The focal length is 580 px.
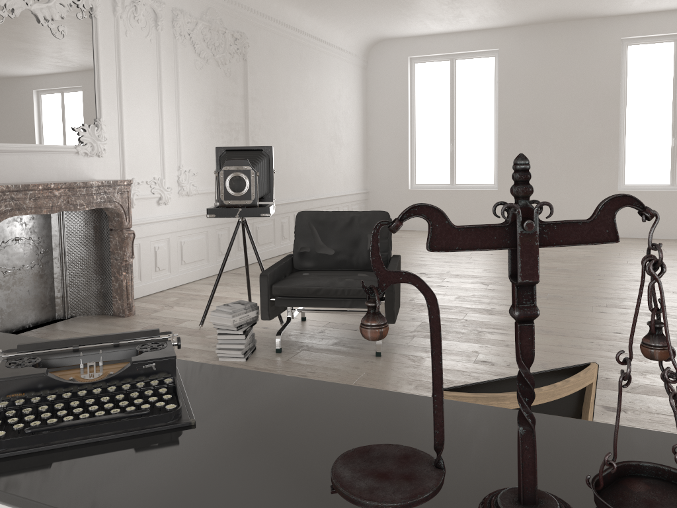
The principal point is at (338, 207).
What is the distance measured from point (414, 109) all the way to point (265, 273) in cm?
820

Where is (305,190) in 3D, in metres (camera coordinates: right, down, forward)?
(-0.53, -0.28, 9.53)

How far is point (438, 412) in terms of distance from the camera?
753mm

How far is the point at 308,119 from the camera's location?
9568 millimetres

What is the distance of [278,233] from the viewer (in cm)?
869

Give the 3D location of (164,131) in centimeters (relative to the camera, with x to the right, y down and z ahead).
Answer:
(-189, -83, 637)

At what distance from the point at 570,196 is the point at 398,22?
4381 millimetres

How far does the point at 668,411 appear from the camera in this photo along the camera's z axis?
10.4 ft

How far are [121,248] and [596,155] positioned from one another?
8365mm

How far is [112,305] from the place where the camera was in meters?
5.33

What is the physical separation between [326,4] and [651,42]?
5618mm

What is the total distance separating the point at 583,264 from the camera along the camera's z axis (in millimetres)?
7664

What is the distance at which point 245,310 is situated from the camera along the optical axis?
4.12 m

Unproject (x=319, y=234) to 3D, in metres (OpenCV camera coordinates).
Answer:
(-0.16, 0.23, 4.86)

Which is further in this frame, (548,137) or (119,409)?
(548,137)

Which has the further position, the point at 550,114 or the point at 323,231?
the point at 550,114

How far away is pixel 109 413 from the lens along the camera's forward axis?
109 centimetres

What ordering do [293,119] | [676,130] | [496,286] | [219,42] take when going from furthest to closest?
[676,130], [293,119], [219,42], [496,286]

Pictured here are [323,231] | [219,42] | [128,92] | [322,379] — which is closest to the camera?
[322,379]

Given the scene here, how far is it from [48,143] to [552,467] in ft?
16.7

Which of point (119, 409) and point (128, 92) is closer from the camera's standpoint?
point (119, 409)

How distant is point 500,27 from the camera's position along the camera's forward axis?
424 inches

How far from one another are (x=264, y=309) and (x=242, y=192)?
3.41 feet
